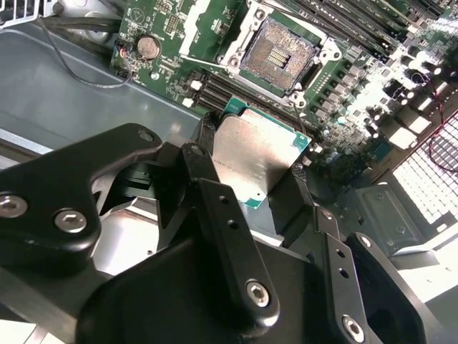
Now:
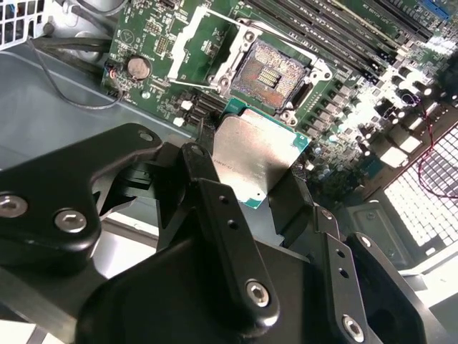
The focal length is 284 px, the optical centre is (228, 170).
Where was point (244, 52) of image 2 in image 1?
[254, 31]
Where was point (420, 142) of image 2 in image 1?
[429, 122]
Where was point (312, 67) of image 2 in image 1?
[321, 46]
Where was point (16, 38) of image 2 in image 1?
[27, 15]
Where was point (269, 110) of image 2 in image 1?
[278, 91]
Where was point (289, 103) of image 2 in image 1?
[298, 84]
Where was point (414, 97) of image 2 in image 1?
[424, 77]
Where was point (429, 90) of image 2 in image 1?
[439, 70]
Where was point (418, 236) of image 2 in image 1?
[429, 214]
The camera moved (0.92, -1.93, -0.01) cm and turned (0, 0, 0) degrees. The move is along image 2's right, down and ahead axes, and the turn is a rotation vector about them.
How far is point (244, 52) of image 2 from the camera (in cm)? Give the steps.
Match in image 1: (254, 31)
Lens distortion: small
Without the rotation = (254, 31) rotated by (0, 0, 0) degrees = (254, 31)
Parallax in y = 31 - 52 = -21 px
Pixels from centre = 31 - 170 = -139 px
Depth = (focal length * move down - pixels from centre * move ahead) / parallax = (284 * (-1.93) - (-139) * (-0.01)) / (-21) = (-548.12 - 1.39) / (-21) = -549.51 / (-21) = 26.2 cm
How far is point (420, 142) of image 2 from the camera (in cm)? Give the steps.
Match in image 1: (429, 122)
Lens distortion: small
Without the rotation = (429, 122) rotated by (0, 0, 0) degrees = (429, 122)
Parallax in y = 122 - 142 = -20 px
Pixels from centre = 122 - 170 = -48 px
Depth = (focal length * move down - pixels from centre * move ahead) / parallax = (284 * (-1.93) - (-48) * (-0.01)) / (-20) = (-548.12 - 0.48) / (-20) = -548.6 / (-20) = 27.4 cm
